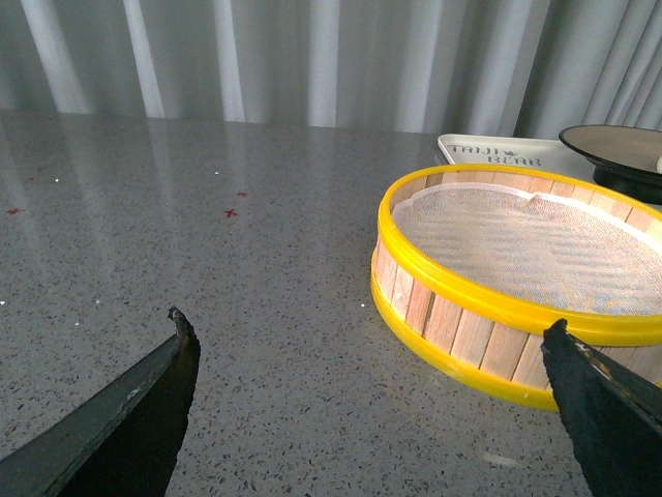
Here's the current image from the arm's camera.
### Is the target, the yellow-rimmed bamboo steamer basket located at (x=517, y=259), left or right of where the fingers are?
right

### how far is the yellow-rimmed bamboo steamer basket located at (x=517, y=259) in front of gripper along the direction its pointing
Give it in mm.
196

